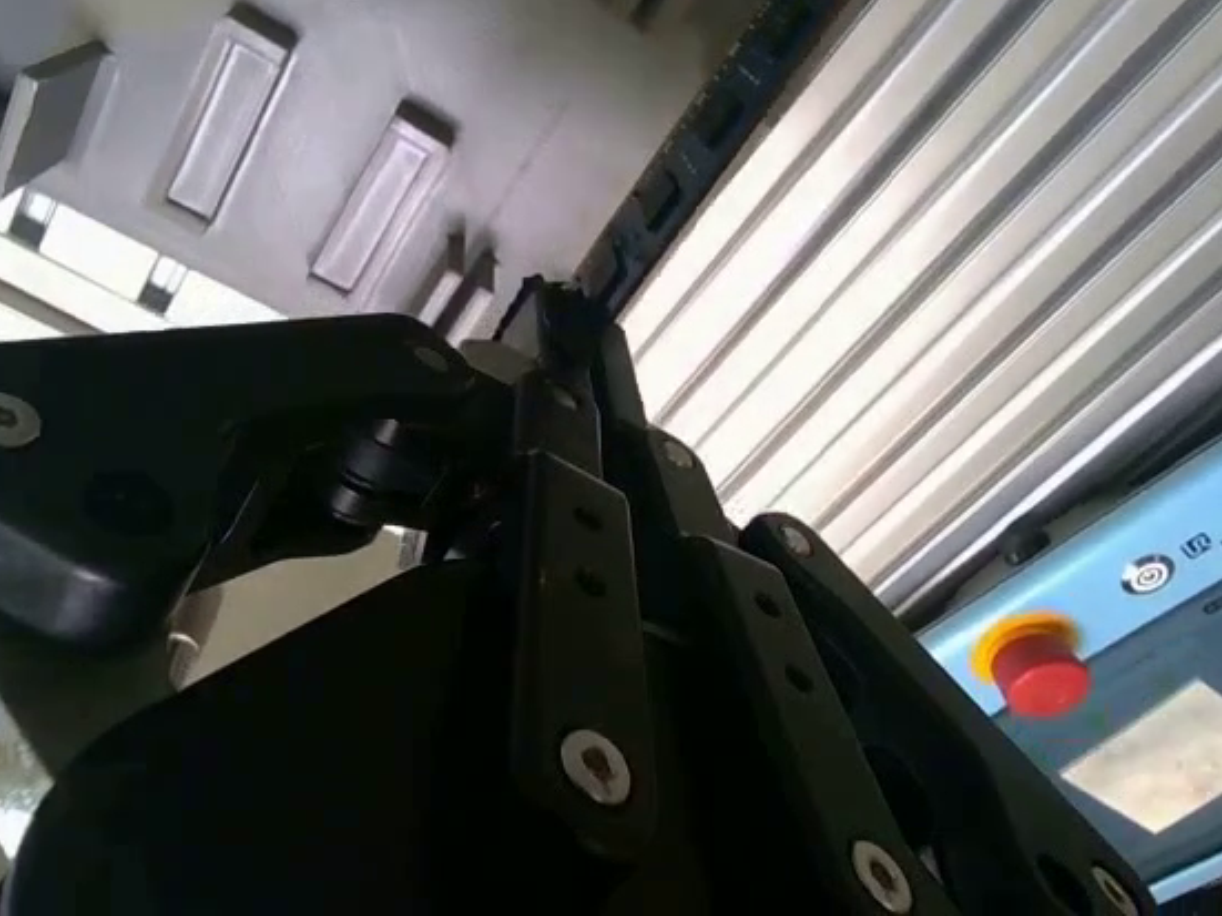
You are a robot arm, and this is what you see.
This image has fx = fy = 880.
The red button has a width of 2.7cm.
